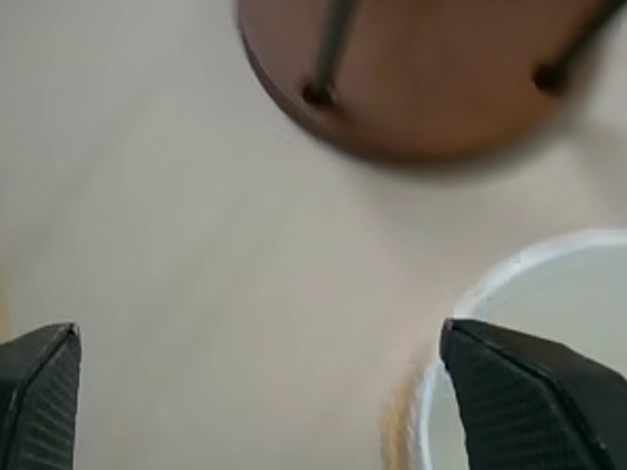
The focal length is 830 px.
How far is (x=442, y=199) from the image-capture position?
24.7 cm

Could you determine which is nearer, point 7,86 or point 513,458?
point 513,458

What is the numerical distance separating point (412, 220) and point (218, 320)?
6.2 centimetres

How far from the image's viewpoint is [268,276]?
0.771ft

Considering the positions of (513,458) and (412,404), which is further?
(412,404)

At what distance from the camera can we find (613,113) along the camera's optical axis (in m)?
0.26

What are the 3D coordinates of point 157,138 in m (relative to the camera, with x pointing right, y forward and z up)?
(-0.045, 0.240, 0.028)

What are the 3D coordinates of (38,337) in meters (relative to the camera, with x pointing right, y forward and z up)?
(-0.031, 0.092, -0.012)

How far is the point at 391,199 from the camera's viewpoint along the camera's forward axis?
0.803ft

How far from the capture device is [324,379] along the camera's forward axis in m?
0.23

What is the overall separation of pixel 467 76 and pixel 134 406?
0.13 m

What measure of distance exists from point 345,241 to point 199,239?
0.04 meters

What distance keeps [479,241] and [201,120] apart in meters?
0.09

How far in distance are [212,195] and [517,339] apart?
5.94 inches

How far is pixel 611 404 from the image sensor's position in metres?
0.08

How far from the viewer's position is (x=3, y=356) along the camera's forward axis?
0.08 meters

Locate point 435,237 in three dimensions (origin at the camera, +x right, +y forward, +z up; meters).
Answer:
(0.034, 0.244, -0.001)

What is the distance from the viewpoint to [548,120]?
256 millimetres

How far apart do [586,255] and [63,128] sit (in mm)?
144

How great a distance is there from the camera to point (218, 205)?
9.36 inches

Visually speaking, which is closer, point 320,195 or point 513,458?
point 513,458
